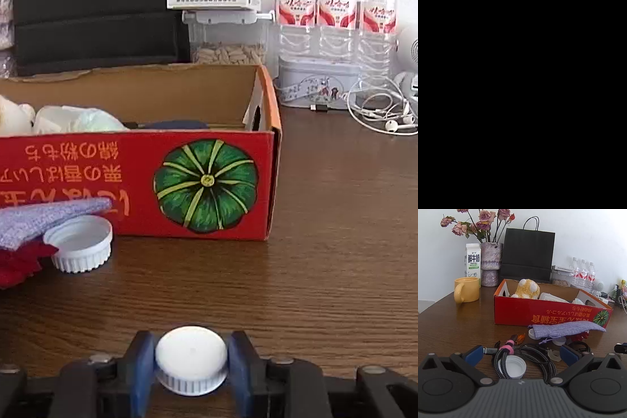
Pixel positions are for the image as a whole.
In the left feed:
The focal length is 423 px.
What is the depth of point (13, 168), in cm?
24.5
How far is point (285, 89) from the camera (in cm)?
51.6
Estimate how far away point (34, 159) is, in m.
0.241
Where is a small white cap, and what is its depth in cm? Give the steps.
Location: (191, 357)
Edge pixels: (191, 325), (191, 396)
Apparent size = 396 - 325 = 71 px
Physical size ≈ 2.2 cm
Depth = focal length · physical size / apparent size = 423 · 2.2 / 71 = 13.1 cm
